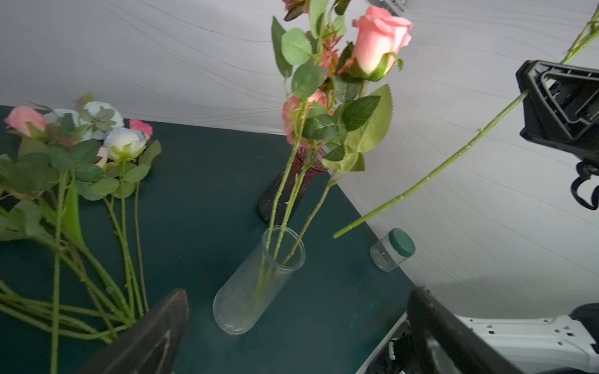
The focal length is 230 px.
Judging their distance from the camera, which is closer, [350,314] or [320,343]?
[320,343]

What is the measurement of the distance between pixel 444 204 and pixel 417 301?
0.728 meters

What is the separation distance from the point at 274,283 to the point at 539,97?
0.340 meters

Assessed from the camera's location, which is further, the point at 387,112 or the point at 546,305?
the point at 546,305

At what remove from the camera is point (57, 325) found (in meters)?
0.295

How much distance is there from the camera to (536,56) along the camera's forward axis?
54.4 cm

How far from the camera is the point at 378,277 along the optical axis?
679mm

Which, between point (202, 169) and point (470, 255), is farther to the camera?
point (470, 255)

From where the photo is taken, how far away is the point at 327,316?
0.513 meters

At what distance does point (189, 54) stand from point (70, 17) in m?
0.217

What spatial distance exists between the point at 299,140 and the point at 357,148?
0.220ft

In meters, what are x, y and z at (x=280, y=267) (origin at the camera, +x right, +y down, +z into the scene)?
(-0.025, 0.098, 0.298)

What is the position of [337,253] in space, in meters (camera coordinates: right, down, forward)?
(0.107, 0.177, 0.655)

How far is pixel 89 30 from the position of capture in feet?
1.429

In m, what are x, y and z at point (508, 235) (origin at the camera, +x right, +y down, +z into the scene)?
(0.549, 0.118, 0.605)

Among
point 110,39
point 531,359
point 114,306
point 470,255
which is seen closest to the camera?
point 114,306

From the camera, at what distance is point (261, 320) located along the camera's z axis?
0.434 metres

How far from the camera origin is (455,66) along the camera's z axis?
0.658 meters

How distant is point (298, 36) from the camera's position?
0.677 feet

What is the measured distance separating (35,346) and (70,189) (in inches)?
8.45

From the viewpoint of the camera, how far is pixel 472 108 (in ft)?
2.090

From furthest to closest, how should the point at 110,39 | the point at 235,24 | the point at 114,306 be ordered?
the point at 235,24 → the point at 110,39 → the point at 114,306

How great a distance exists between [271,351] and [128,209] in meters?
0.364
